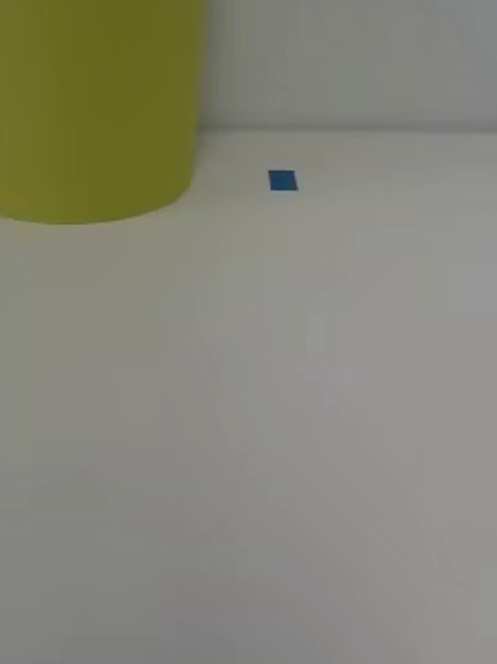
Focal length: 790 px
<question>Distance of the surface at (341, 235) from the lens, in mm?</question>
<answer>It's roughly 502 mm from the lens.</answer>
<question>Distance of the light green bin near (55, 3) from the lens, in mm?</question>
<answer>It's roughly 429 mm from the lens.</answer>
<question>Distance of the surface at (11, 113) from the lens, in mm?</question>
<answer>It's roughly 463 mm from the lens.</answer>
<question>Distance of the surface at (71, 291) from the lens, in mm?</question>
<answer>It's roughly 430 mm from the lens.</answer>
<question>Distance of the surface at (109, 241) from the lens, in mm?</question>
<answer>It's roughly 483 mm from the lens.</answer>
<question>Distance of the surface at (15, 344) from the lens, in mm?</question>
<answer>It's roughly 383 mm from the lens.</answer>
